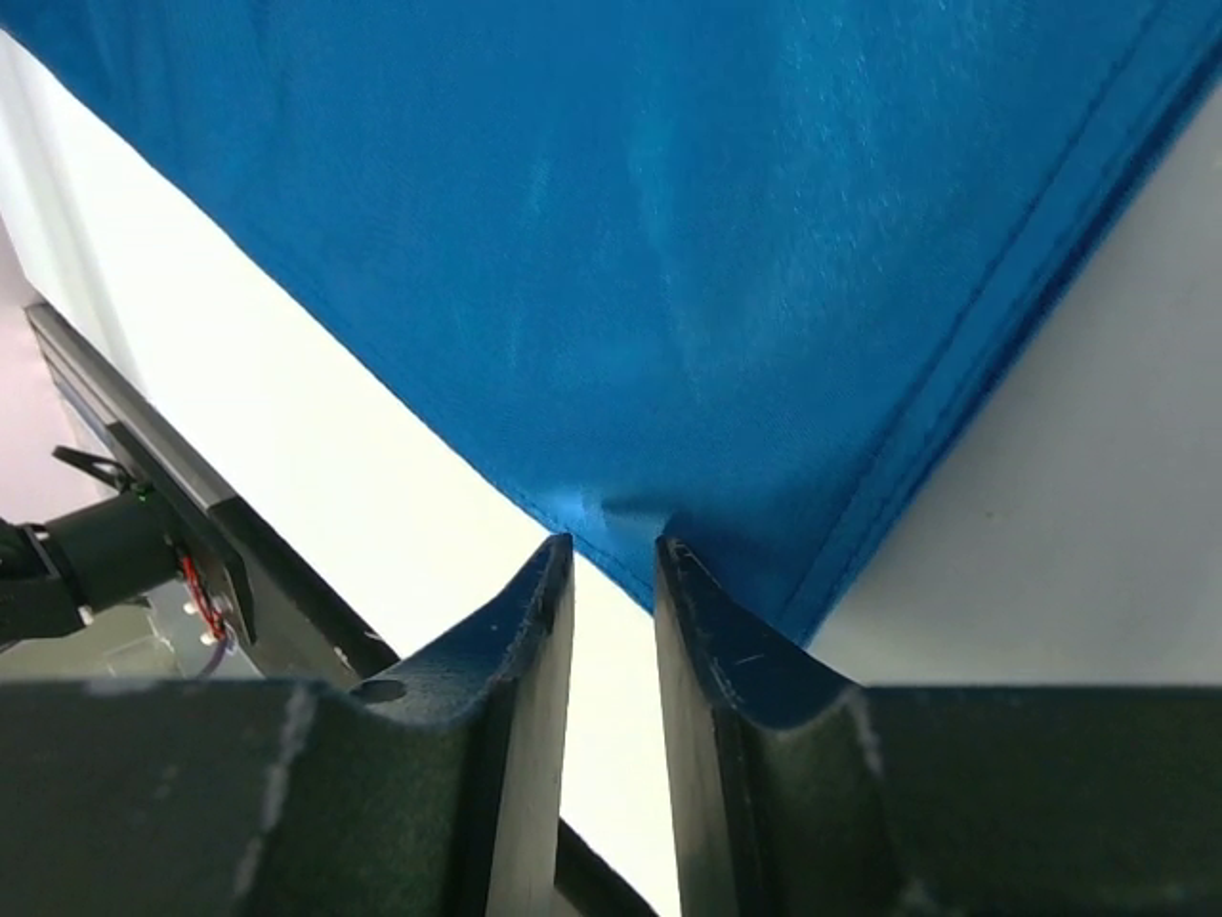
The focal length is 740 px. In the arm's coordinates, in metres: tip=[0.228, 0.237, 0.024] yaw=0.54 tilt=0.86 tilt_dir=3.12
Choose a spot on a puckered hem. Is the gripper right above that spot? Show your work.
Puckered hem: pixel (617, 512)
Going straight down, the gripper lands at: (640, 518)
Offset right in the picture ≈ -0.006 m
Offset up in the picture ≈ -0.001 m
Picture right, in the arm's axes = (cos(yaw), sin(yaw)) = (cos(0.54), sin(0.54)) = (0.858, 0.514)
Picture up, in the arm's axes = (-sin(yaw), cos(yaw)) = (-0.514, 0.858)
Move = offset right * picture right + offset up * picture up = -0.006 * (0.858, 0.514) + (-0.001) * (-0.514, 0.858) = (-0.005, -0.004) m
New position = tip + move = (0.228, 0.237) + (-0.005, -0.004) = (0.223, 0.233) m
Distance to move = sqrt((-0.005)^2 + (-0.004)^2) = 0.006 m
Lined up (within 0.02 m)? 0.006 < 0.02, so yes
